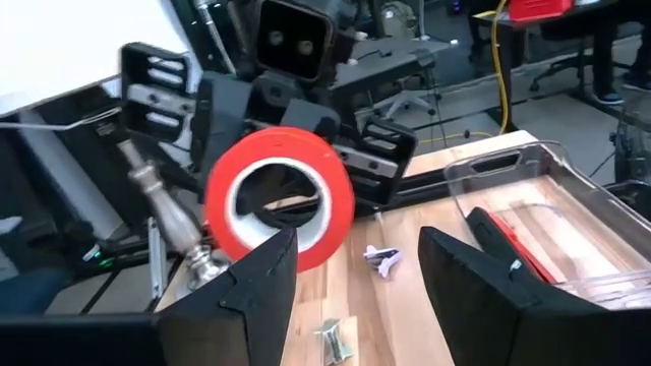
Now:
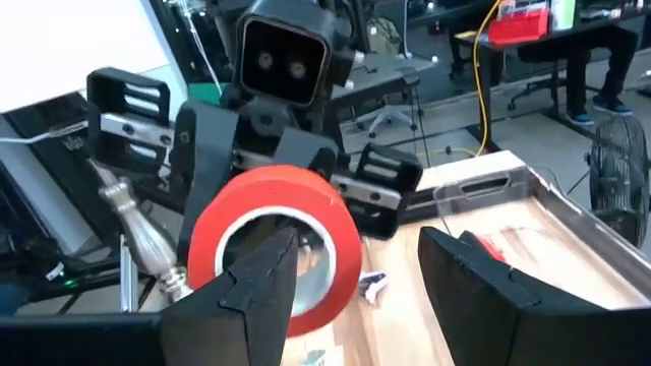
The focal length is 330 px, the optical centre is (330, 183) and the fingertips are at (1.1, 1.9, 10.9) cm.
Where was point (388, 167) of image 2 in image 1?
[387, 140]
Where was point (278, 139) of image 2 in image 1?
[285, 109]
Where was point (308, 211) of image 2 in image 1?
[308, 162]
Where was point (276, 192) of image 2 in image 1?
[280, 144]
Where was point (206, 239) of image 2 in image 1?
[220, 186]
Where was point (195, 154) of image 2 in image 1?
[212, 118]
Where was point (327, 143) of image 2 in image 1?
[329, 114]
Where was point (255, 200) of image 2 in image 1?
[262, 151]
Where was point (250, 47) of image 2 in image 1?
[264, 25]
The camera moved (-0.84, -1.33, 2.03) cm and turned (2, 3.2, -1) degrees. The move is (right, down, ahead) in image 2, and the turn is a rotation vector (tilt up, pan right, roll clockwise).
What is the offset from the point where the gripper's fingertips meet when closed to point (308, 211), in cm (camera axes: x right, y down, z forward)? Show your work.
Same point in image 1: (308, 162)
Lens distortion: small
With the camera's turn undone = (308, 162) rotated by (-2, -3.2, 1) degrees = (290, 173)
Parallax in y = 173 - 211 = -38 px
Pixels from centre = 173 - 183 = -10 px
Depth = (focal length × move down - pixels from centre × move ahead) / parallax = (330 × (-1.33) - (-10) × 2.03) / (-38) = (-438.9 - (-20.3)) / (-38) = -418.6 / (-38) = 11.0 cm
Right of the camera = (x - centre x) × depth / focal length = (308 - 330) × 11.0 / 330 = -0.7 cm
Down from the camera = (y - centre y) × depth / focal length = (211 - 183) × 11.0 / 330 = 0.9 cm
From the fingertips = (right, down, depth) - fingertips = (-0.7, 0.9, 11.0) - (1.1, 1.9, 10.9) = (-1.8, -1.0, 0.1) cm
Between the fingers? yes
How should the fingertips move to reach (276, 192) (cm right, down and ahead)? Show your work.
Same point in image 1: (280, 144)
Lens distortion: small
With the camera's turn undone = (280, 144) rotated by (-2, -3.2, 1) degrees = (262, 154)
Parallax in y = 154 - 192 = -38 px
Pixels from centre = 154 - 183 = -29 px
Depth = (focal length × move down - pixels from centre × move ahead) / parallax = (330 × (-1.33) - (-29) × 2.03) / (-38) = (-438.9 - (-58.87)) / (-38) = -380.03 / (-38) = 10.0 cm
Right of the camera = (x - centre x) × depth / focal length = (276 - 330) × 10.0 / 330 = -1.6 cm
Down from the camera = (y - centre y) × depth / focal length = (192 - 183) × 10.0 / 330 = 0.3 cm
From the fingertips = (right, down, depth) - fingertips = (-1.6, 0.3, 10.0) - (1.1, 1.9, 10.9) = (-2.7, -1.6, -0.9) cm
Between the fingers? maybe
